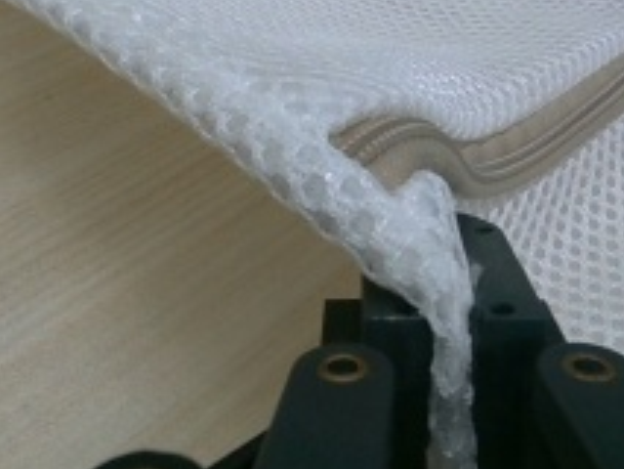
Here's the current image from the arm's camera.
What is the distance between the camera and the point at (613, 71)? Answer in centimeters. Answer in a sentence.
In camera coordinates, the point at (613, 71) has a depth of 16.9 centimeters.

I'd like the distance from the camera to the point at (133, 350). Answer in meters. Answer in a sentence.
The distance between the lens and the point at (133, 350) is 0.132 meters.

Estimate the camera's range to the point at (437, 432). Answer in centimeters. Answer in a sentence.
Looking through the camera, the point at (437, 432) is about 8.2 centimeters away.

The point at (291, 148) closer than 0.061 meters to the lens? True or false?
False.

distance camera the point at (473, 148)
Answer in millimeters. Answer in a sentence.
From where the picture was taken, the point at (473, 148) is about 138 millimeters away.

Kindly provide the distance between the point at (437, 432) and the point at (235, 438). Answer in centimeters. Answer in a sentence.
The straight-line distance between the point at (437, 432) and the point at (235, 438) is 5.8 centimeters.

